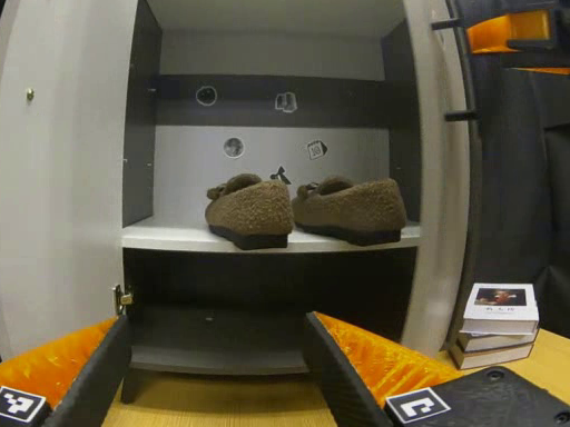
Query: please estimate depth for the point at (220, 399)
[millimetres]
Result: Close to 552mm.
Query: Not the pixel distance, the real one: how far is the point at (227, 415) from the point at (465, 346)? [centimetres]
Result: My estimate is 40cm.
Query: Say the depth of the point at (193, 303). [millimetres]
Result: It's roughly 711mm from the lens.
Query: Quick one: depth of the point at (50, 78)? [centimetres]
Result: About 21cm from the camera.
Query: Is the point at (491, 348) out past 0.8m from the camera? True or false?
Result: False.
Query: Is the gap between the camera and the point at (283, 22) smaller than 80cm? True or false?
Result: True.
